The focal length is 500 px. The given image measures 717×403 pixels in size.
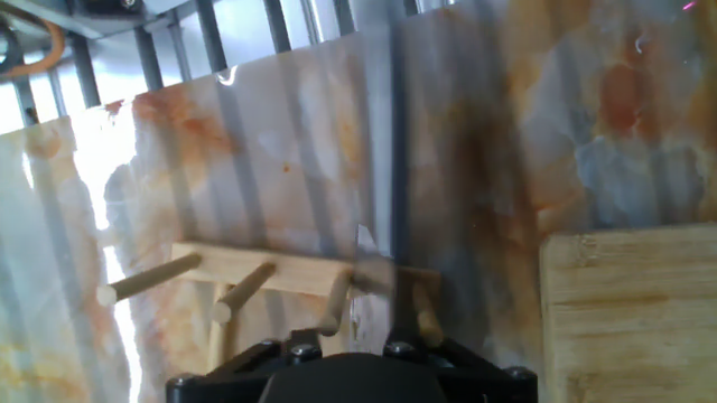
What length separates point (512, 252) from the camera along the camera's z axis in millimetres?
304

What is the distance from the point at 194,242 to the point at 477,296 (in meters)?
0.174

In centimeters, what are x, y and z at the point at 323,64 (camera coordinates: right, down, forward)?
(-2.3, -7.9, 30.0)

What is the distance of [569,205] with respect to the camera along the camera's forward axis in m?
0.301

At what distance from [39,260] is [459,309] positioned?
0.260 meters

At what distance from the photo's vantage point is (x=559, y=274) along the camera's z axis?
28.7cm

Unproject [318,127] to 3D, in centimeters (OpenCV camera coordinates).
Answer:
(-2.6, -4.2, 30.3)

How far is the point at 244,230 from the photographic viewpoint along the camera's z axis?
30.8 cm

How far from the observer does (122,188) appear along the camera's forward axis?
309 mm

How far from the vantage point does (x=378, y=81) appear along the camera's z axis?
0.982 ft

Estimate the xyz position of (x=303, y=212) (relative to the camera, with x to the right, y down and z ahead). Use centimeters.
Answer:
(-3.6, 0.9, 30.6)

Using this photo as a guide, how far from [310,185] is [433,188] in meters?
0.073

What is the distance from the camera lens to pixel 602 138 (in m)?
0.298

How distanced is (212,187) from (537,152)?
7.69 inches

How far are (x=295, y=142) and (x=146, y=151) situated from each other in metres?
0.090

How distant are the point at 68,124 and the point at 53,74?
3.2 cm

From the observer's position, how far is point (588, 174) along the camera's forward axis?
29.9 centimetres

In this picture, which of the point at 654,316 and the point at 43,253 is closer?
the point at 654,316

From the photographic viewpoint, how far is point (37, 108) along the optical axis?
0.308 metres
